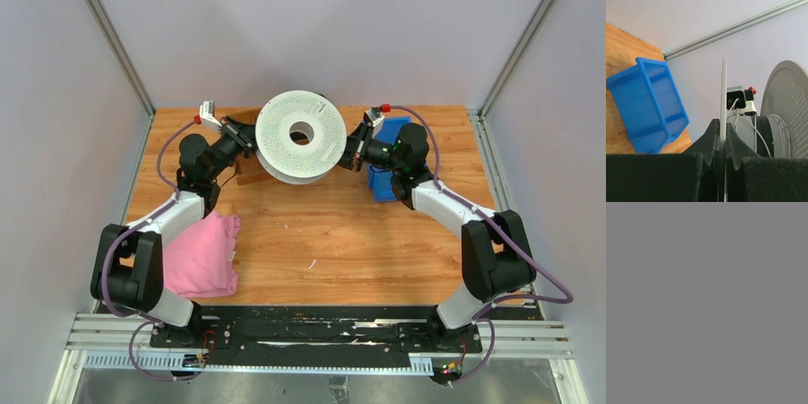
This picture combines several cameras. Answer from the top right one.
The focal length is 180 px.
Would the blue bin at (x=647, y=106) make it through a 35 cm-wide passage? Answer: yes
If I drew a straight line from the blue bin at (x=647, y=106) to the reel at (x=799, y=114), how long would it be? Roughly is fine. Answer: about 38 cm
Tell which is farther away: the reel at (x=799, y=114) or the blue bin at (x=647, y=106). Answer: the blue bin
